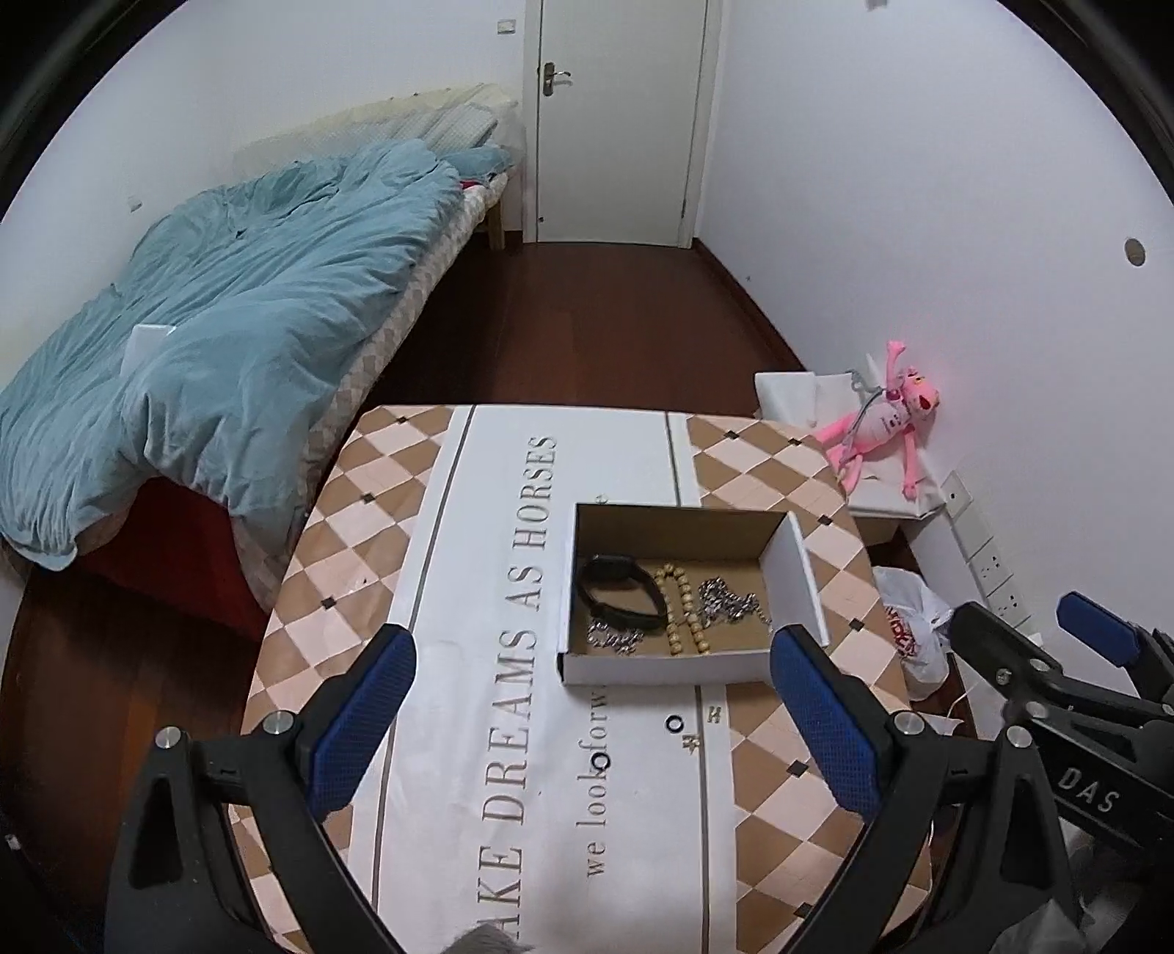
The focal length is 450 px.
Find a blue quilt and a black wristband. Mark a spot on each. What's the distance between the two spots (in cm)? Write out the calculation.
Blue quilt: at (263, 382), depth: about 36.9 cm
Black wristband: at (596, 571), depth: about 35.8 cm
Offset in the image plane: about 39.0 cm
Depth offset = 36.9 - 35.8 = 1.1 cm
Distance = sqrt(offset in the image plane^2 + depth offset^2) = sqrt(39.0^2 + 1.1^2) = 39.0 cm
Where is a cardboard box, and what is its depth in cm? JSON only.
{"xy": [756, 551], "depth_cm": 38.1}
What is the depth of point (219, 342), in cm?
35.1
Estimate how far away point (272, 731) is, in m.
0.061
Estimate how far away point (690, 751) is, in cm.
28.3
